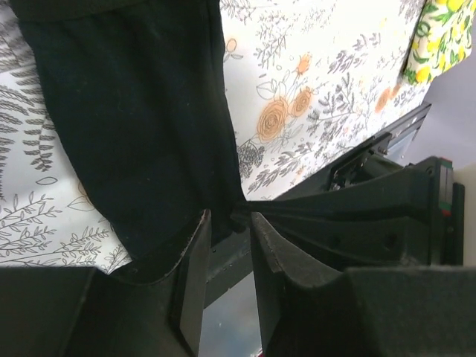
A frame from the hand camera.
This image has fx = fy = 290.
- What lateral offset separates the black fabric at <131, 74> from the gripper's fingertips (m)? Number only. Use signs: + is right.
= -0.049
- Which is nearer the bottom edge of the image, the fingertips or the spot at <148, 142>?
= the fingertips
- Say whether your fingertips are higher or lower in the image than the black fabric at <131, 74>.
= lower
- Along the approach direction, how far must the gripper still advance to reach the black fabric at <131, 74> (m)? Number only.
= 0.050
